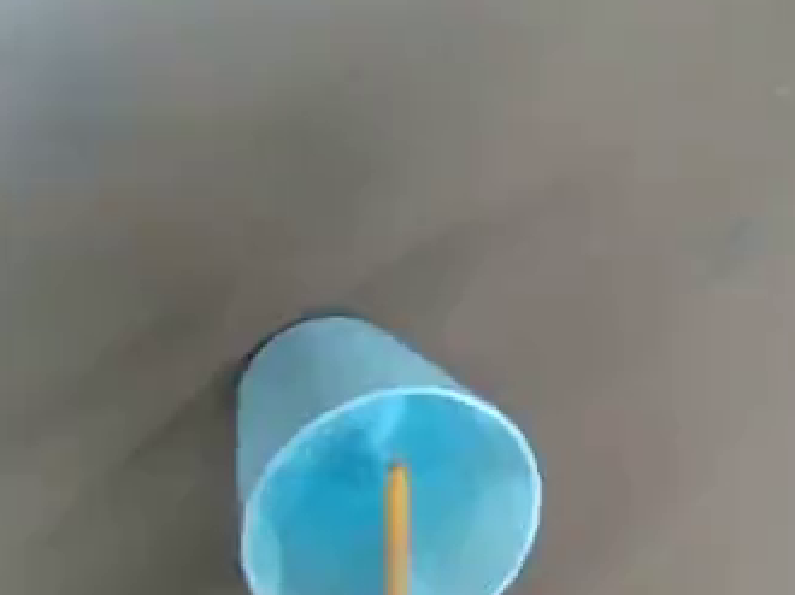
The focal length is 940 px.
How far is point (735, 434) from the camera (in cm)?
35.9
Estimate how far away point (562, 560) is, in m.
0.35
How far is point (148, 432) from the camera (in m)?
0.28
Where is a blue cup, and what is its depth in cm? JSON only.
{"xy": [340, 403], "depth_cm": 19.7}
